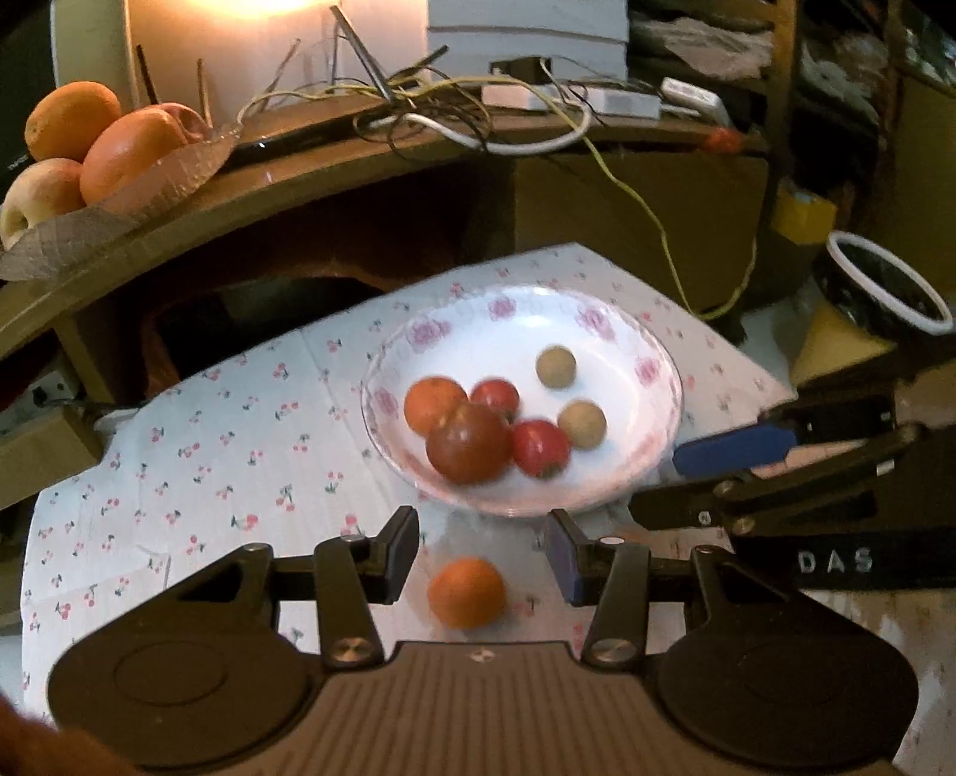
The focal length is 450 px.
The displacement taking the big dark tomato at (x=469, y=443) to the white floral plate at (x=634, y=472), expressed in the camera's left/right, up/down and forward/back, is 8 centimetres right, 1 centimetre down and 1 centimetre back.
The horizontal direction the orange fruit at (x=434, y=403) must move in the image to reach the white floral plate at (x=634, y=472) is right.
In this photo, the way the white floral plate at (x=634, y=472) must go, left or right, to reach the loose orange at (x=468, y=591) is left.
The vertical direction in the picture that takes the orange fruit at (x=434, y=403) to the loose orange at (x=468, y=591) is down.
